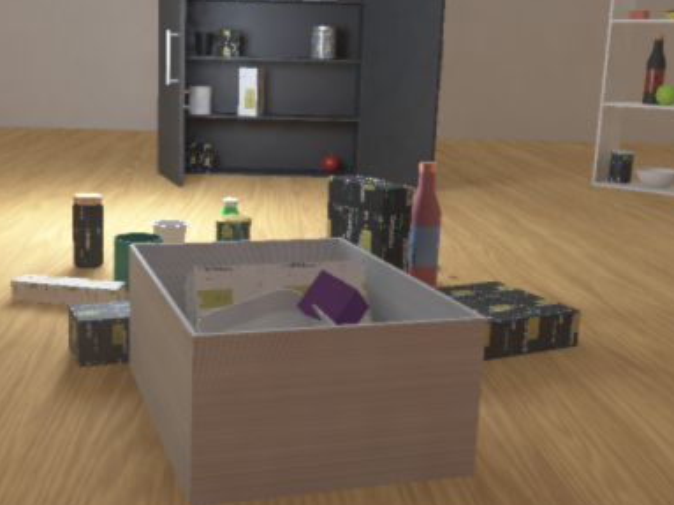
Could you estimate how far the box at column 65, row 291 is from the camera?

about 1.47 m

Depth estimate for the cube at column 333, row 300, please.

about 0.99 m

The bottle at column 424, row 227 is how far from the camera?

about 1.69 m

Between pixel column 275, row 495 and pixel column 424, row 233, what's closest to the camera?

pixel column 275, row 495

